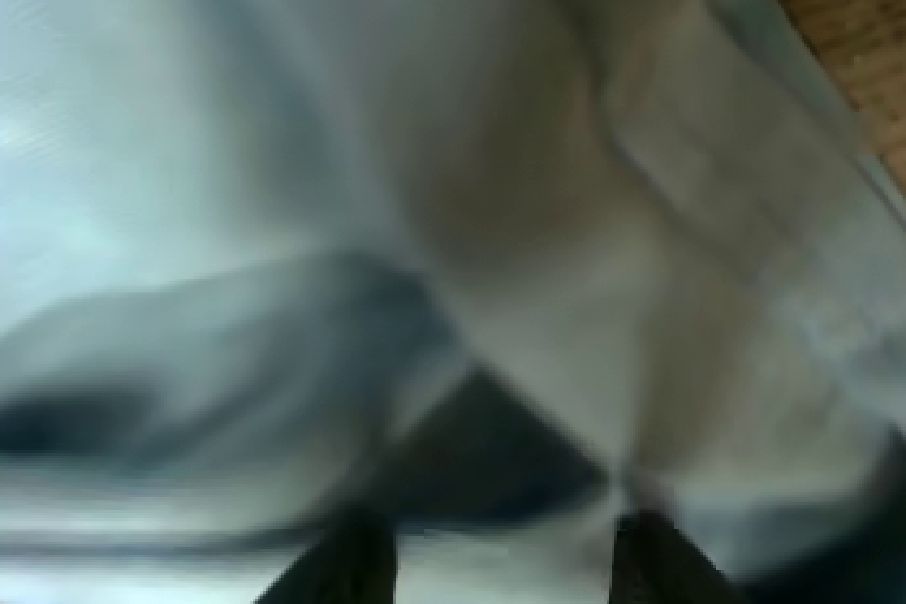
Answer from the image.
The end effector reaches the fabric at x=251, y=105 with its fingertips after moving 1.0 inches to the left, 1.9 inches up and 0.5 inches forward.
